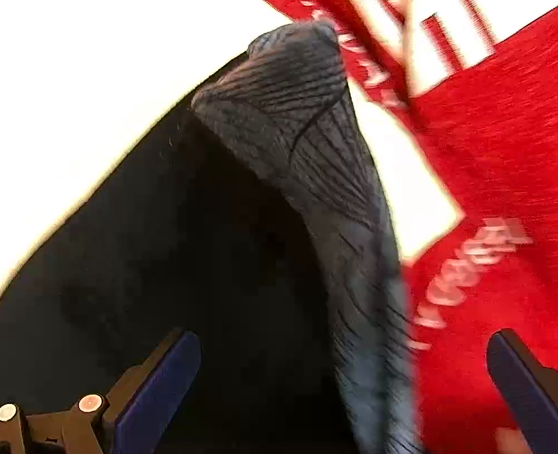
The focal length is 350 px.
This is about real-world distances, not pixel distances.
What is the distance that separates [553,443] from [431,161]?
0.275m

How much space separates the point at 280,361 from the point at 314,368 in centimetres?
2.0

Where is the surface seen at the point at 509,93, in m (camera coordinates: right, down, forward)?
(0.180, -0.110, 0.219)

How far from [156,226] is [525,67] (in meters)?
0.282

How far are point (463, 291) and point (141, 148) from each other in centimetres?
30.3

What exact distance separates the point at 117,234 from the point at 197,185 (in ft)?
0.165

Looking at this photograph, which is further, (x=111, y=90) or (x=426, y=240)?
(x=426, y=240)

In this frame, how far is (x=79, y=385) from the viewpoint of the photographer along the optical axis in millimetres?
138

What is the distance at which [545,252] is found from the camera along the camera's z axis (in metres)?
0.271

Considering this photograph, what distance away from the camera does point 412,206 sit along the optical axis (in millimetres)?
259

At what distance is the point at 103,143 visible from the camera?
0.178 m

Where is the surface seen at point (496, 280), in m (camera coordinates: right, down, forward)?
(0.227, 0.057, 0.312)

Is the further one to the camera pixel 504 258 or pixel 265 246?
pixel 504 258

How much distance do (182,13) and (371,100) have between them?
0.168 metres

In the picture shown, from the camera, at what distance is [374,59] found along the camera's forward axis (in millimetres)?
287

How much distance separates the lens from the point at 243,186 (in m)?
0.190

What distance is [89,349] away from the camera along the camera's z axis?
0.145 meters

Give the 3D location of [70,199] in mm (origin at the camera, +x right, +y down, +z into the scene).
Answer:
(-115, -15, 165)

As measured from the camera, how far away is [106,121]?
18.2 centimetres

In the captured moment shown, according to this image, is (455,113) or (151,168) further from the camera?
(455,113)

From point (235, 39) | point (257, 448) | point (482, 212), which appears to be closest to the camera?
point (257, 448)

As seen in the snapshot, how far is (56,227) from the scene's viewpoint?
155 mm

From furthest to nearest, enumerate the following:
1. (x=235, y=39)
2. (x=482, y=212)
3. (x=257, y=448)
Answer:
(x=482, y=212) > (x=235, y=39) > (x=257, y=448)
